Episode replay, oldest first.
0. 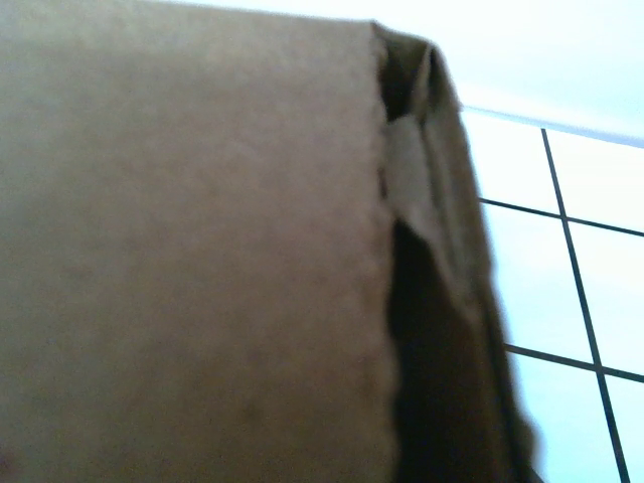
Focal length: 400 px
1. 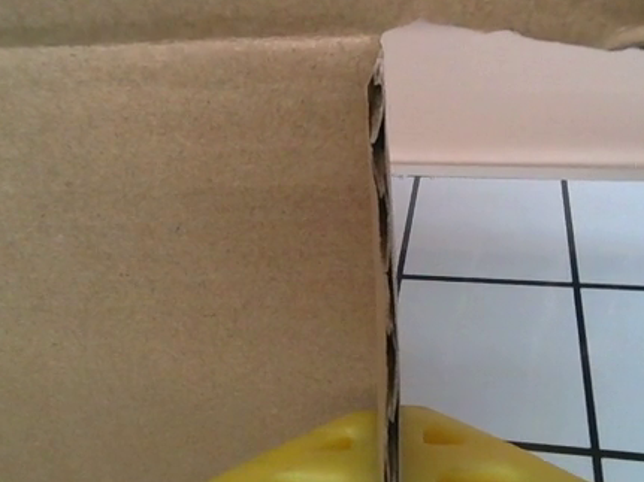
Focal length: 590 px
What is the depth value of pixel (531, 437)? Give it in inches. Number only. 10.1
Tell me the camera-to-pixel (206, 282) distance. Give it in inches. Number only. 3.6
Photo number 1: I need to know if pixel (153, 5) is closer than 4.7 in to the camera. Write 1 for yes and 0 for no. 1
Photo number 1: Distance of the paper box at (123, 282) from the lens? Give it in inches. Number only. 3.7
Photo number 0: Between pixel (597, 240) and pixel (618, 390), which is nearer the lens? pixel (618, 390)
